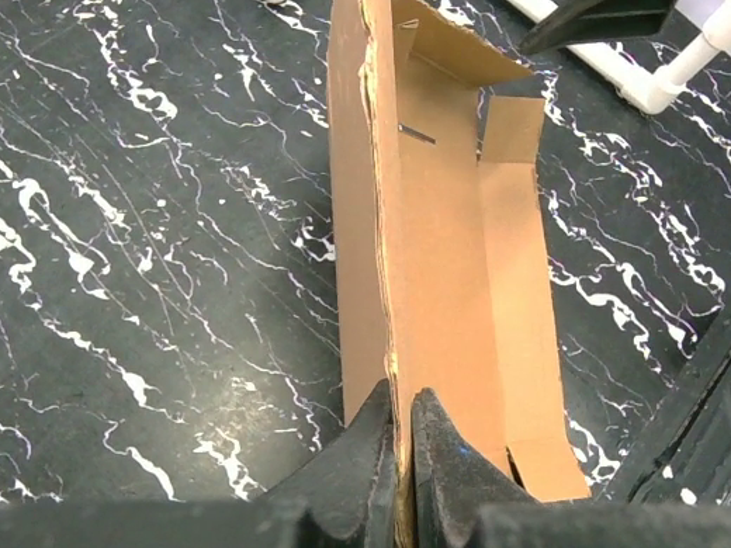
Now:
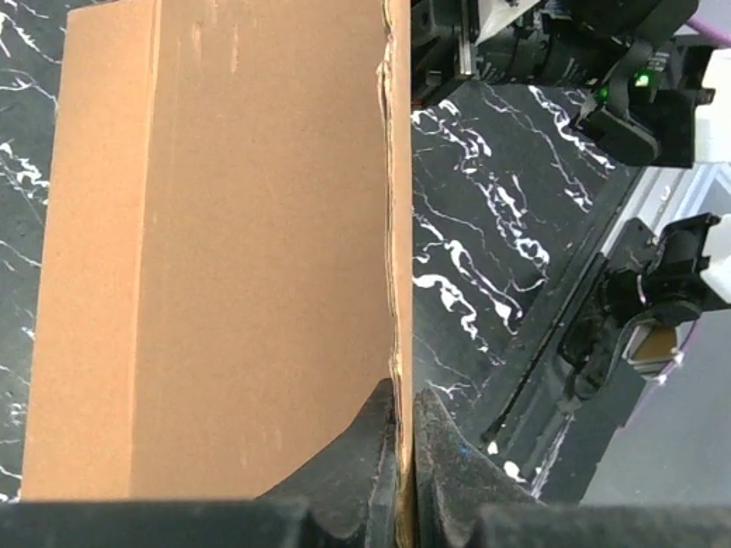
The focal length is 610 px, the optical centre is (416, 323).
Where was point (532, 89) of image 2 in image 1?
[701, 124]
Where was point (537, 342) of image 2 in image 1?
[713, 370]
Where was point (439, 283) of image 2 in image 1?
[611, 302]
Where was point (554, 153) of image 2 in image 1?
[727, 185]
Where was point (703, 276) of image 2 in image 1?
out of view
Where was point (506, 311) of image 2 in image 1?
[680, 334]
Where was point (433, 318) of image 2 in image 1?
[605, 335]
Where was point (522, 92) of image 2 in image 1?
[692, 127]
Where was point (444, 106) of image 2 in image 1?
[615, 140]
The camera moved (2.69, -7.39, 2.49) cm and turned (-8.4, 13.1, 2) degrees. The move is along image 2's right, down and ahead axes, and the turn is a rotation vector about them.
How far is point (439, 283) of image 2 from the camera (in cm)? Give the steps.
Same point in image 1: (611, 302)
Lens distortion: small
With the camera's turn undone = (611, 302) rotated by (8.4, -13.1, -2) degrees = (465, 210)
Parallax in y = 210 − 283 = -73 px
Pixels from centre = 210 − 323 = -113 px
Depth = (focal length × move down − pixels from centre × move ahead) / parallax = (610 × (-7.39) − (-113) × 2.49) / (-73) = (-4507.9 − (-281.37)) / (-73) = -4226.53 / (-73) = 57.9 cm
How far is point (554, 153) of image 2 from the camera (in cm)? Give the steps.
Same point in image 1: (727, 185)
Lens distortion: small
With the camera's turn undone = (727, 185) rotated by (8.4, -13.1, -2) degrees = (570, 95)
Parallax in y = 95 − 153 = -58 px
Pixels from centre = 95 − 323 = -228 px
Depth = (focal length × move down − pixels from centre × move ahead) / parallax = (610 × (-7.39) − (-228) × 2.49) / (-58) = (-4507.9 − (-567.72)) / (-58) = -3940.18 / (-58) = 67.9 cm
